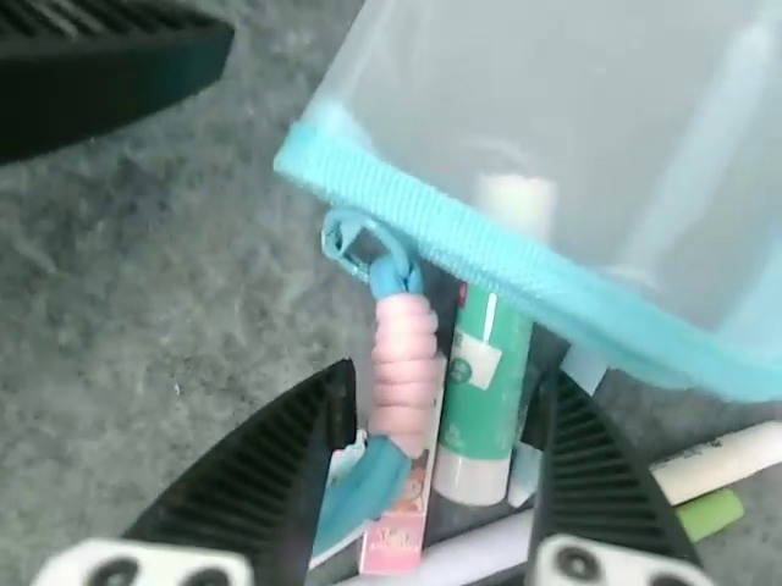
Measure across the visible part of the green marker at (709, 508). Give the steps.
Real span ≈ 1.1 cm
Endpoints: (703, 496), (720, 530)
Span in pixels = √((720 - 703)² + (530 - 496)²) = 38 px
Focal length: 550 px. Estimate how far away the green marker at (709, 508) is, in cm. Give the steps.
Distance = focal length · real span / span in pixels = 550 · 1.1 / 38 = 15.9 cm
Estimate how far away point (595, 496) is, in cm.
9.0
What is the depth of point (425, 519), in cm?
15.9
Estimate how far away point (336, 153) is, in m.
0.12
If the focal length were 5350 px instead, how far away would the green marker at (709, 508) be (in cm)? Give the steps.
Distance = focal length · real span / span in pixels = 5350 · 1.1 / 38 = 154.9 cm
